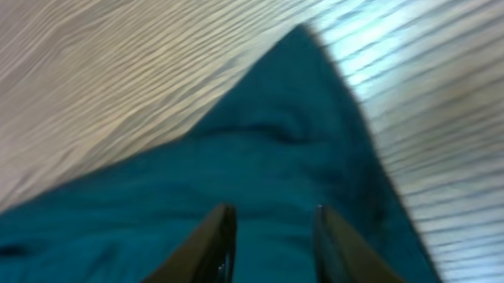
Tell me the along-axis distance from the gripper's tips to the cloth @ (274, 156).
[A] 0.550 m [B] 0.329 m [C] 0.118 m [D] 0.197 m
C
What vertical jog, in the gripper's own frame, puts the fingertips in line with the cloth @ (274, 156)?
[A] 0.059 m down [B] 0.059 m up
A
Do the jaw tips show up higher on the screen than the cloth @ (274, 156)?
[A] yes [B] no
B
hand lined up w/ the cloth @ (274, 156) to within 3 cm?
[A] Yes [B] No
B
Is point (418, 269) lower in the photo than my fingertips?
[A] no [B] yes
B
